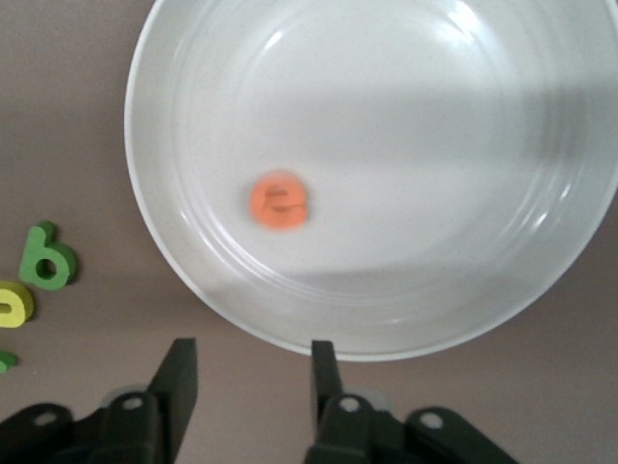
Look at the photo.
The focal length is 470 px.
- Give the distance from the end effector fingertips to the beige plate near (524, 28). In m, please. Tell me briefly.
- The beige plate near (524, 28) is located 0.166 metres from the end effector's fingertips.
